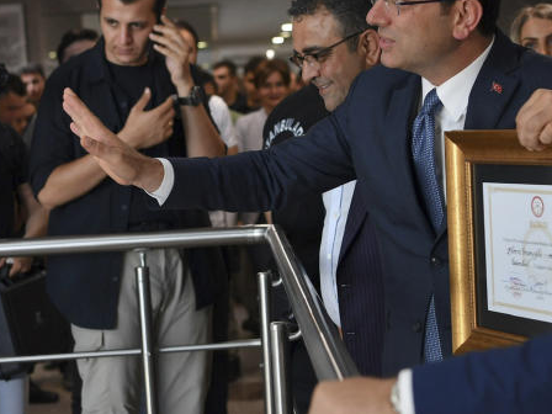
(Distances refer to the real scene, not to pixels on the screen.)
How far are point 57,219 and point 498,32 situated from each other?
1698 millimetres

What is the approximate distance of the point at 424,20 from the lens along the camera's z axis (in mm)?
2017

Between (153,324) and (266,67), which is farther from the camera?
(266,67)

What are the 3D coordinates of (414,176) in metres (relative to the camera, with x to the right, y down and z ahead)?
(0.26, -0.06, 2.04)

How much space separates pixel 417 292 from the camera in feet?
6.70

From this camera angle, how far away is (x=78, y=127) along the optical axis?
2.36 metres

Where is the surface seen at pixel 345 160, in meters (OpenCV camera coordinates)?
(0.15, -0.10, 2.33)

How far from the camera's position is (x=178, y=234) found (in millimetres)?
2660

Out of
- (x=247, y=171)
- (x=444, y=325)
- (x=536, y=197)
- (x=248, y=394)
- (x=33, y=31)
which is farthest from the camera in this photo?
(x=33, y=31)

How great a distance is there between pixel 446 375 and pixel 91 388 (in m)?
2.42

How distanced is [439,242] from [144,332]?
1091mm

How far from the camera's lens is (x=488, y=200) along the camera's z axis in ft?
5.83

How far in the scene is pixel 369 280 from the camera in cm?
266

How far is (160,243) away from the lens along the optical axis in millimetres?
2677

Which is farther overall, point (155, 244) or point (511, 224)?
point (155, 244)

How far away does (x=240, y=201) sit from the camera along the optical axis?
2.37m

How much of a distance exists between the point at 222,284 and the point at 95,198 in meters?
0.79

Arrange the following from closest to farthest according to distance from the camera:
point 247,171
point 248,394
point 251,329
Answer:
point 247,171
point 248,394
point 251,329

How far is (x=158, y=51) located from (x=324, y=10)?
2.00ft

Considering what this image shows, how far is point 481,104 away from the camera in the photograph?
199 centimetres

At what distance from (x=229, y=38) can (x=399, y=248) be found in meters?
21.2

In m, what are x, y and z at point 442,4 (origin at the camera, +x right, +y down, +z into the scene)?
(0.32, -0.39, 2.02)
